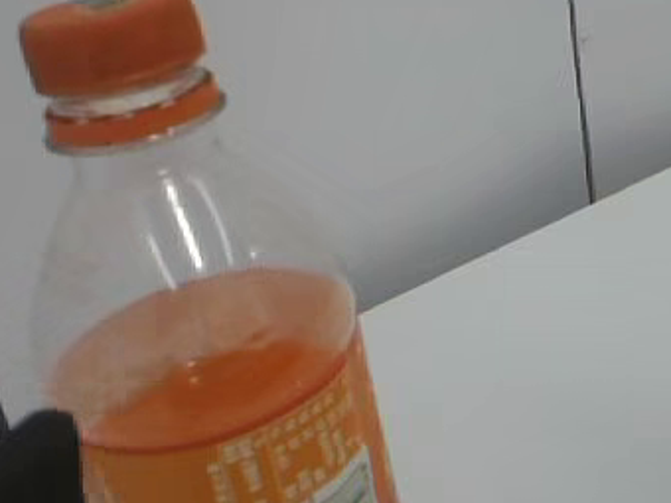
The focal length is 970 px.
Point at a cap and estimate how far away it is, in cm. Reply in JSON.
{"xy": [125, 38], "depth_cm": 15.6}
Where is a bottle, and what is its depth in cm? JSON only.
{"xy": [196, 332], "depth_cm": 16.5}
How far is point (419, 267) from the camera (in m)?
0.575
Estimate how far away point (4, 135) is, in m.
0.431
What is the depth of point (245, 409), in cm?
16.5
